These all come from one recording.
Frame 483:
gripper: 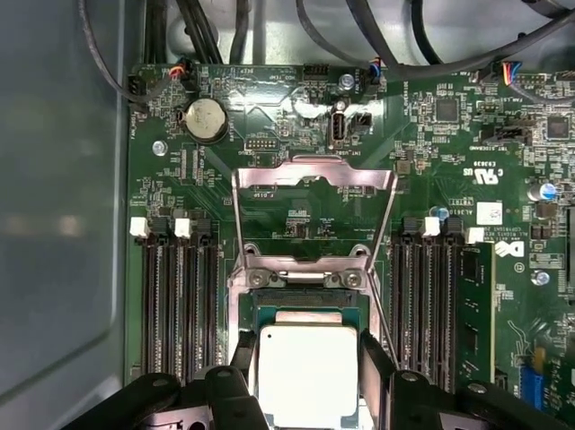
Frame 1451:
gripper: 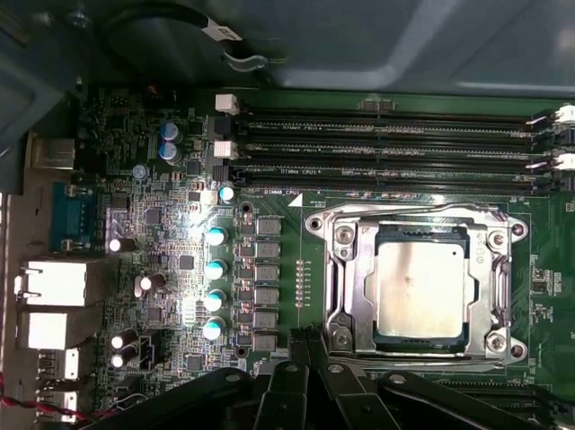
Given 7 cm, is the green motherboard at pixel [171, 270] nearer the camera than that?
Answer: Nope.
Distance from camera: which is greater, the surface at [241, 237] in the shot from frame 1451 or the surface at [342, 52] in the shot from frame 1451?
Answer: The surface at [241, 237] in the shot from frame 1451.
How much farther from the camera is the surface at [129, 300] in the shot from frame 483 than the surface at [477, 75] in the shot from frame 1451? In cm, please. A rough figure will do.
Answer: 3 cm.
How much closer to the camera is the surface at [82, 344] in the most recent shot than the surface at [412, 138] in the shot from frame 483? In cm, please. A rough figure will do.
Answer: 3 cm.
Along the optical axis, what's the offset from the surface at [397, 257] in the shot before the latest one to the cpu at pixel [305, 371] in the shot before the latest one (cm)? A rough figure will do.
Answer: Approx. -3 cm.
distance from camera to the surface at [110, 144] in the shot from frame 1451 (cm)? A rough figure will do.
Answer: Approx. 17 cm.
